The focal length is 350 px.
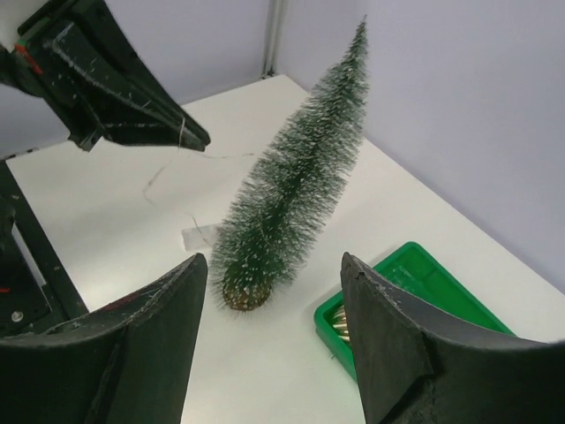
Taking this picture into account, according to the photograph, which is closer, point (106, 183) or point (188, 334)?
point (188, 334)

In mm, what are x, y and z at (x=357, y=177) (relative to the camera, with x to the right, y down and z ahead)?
(169, -83, 775)

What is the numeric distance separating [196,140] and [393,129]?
643mm

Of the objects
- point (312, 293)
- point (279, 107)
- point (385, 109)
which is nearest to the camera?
point (312, 293)

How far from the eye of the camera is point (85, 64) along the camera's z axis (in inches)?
8.73

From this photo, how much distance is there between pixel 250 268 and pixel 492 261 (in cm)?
52.9

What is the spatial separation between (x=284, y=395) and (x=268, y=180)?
0.987 feet

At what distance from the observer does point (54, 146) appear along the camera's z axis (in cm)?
68.1

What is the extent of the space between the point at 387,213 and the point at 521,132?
276mm

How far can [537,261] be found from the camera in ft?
2.273

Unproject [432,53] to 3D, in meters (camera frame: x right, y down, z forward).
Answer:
(0.293, -0.316, 0.671)

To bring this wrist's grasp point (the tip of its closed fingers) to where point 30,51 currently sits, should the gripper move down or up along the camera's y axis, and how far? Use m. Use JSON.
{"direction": "up", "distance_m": 0.118}

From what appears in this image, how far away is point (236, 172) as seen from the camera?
720 millimetres

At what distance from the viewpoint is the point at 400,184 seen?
2.582 feet

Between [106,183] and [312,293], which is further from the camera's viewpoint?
[106,183]

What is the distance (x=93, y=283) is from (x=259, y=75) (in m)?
0.757

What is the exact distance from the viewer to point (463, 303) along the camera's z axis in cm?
56.8

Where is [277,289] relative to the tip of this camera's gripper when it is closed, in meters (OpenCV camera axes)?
(-0.004, 0.103, 0.425)

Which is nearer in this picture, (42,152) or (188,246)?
(188,246)

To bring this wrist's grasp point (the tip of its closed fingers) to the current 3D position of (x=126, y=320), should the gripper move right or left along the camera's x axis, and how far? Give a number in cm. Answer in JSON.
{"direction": "left", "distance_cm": 3.2}

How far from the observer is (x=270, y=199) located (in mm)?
405

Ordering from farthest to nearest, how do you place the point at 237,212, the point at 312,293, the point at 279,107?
the point at 279,107 > the point at 312,293 > the point at 237,212

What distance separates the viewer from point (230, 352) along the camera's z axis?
500mm

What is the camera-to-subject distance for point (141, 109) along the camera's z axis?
0.822 feet

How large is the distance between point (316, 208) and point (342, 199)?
34.3 cm

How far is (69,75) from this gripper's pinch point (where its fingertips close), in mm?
197

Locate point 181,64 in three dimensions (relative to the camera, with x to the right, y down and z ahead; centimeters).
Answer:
(-24.4, -36.3, 83.2)
